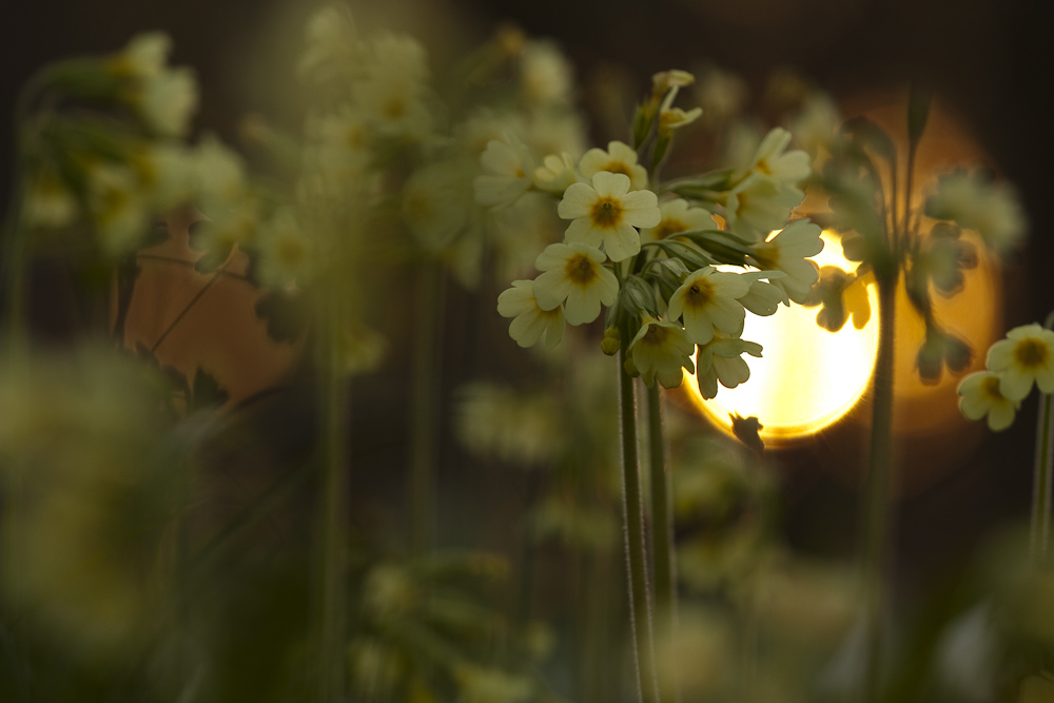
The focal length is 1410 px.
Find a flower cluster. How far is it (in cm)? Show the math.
Pixel: (659, 248)
Opposite edges: (479, 200), (817, 270)
Size in pixels = sqrt((817 - 479)^2 + (270 - 200)^2) = 345 px
True size: about 6.9 cm
Distance from the camera = focal length * true size / size in pixels = 1410 * 6.9 / 345 = 28.2 cm
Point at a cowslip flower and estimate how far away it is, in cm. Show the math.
Pixel: (608, 214)
Opposite edges: (558, 206), (658, 222)
Size in pixels = sqrt((658 - 558)^2 + (222 - 206)^2) = 101 px
True size: about 2.0 cm
Distance from the camera = focal length * true size / size in pixels = 1410 * 2.0 / 101 = 27.9 cm
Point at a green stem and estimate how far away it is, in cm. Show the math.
Pixel: (426, 410)
Opposite edges: (420, 553), (430, 260)
Size in pixels = sqrt((430 - 420)^2 + (553 - 260)^2) = 293 px
True size: about 8.3 cm
Distance from the camera = focal length * true size / size in pixels = 1410 * 8.3 / 293 = 39.9 cm
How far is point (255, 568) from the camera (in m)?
0.358
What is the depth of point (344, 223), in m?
0.373
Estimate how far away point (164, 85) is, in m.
0.471
